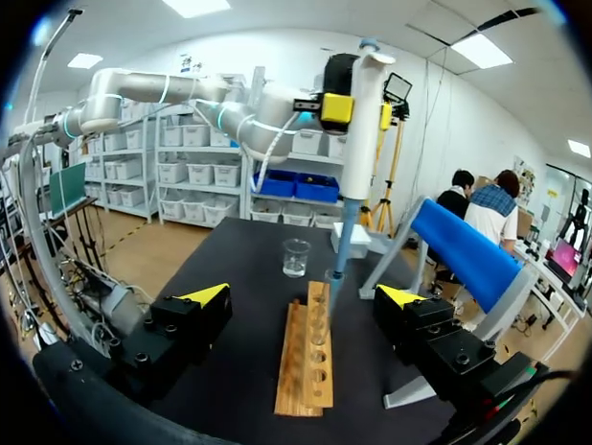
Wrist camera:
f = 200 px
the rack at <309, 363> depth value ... 21.6 cm
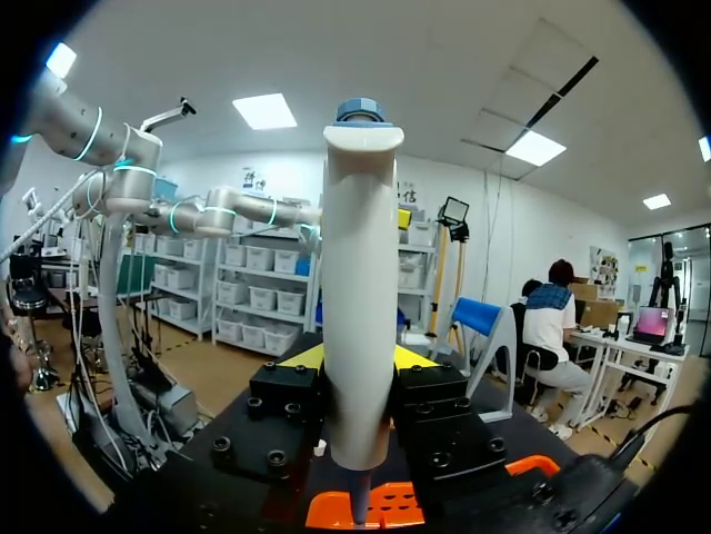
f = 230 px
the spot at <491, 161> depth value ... 250.7 cm
